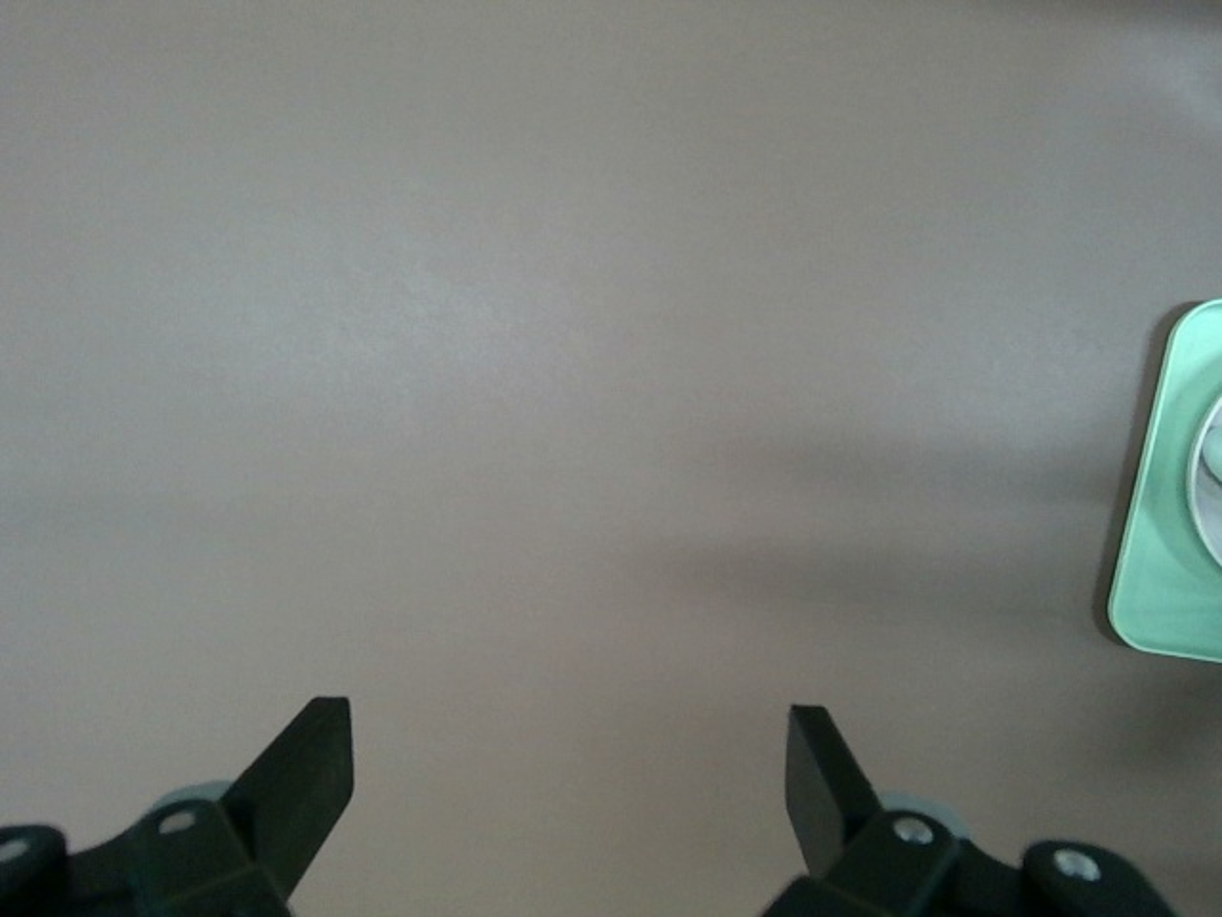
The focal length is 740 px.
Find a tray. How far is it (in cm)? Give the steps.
Position in the image: (1169, 518)
Edge pixels: (1163, 346), (1163, 654)
Size in pixels = 654 - 346 = 308 px
Physical size ≈ 23.4 cm
Depth = focal length × physical size / size in pixels = 740 × 23.4 / 308 = 56.2 cm
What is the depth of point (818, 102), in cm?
53.1
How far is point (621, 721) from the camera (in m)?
0.58
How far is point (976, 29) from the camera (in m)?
0.52
